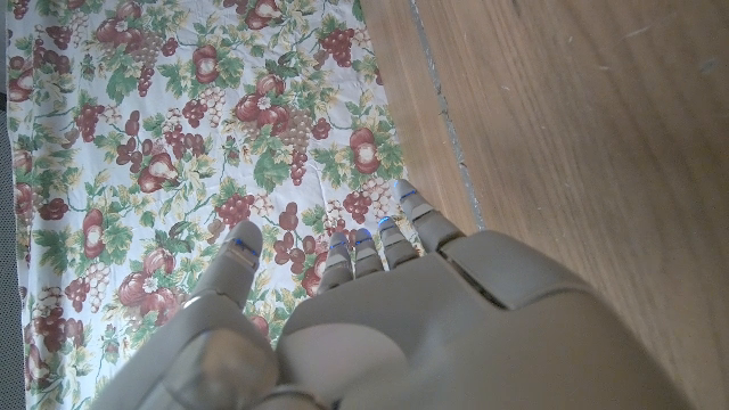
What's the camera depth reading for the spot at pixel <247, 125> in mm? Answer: about 570 mm
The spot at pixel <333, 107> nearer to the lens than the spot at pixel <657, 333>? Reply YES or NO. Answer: NO
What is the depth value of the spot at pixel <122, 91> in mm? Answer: about 596 mm
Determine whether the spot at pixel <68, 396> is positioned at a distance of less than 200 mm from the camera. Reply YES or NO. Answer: NO
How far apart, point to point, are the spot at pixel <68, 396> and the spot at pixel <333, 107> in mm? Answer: about 740 mm
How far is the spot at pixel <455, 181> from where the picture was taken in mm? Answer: about 312 mm
